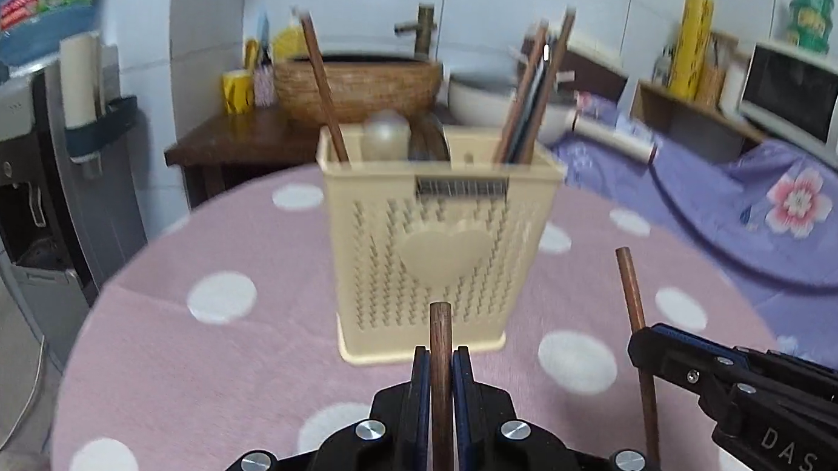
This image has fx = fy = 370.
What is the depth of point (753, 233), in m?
0.536
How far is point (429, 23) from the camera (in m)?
0.843
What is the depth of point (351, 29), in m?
0.894
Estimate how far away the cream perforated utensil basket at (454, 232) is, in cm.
22.3
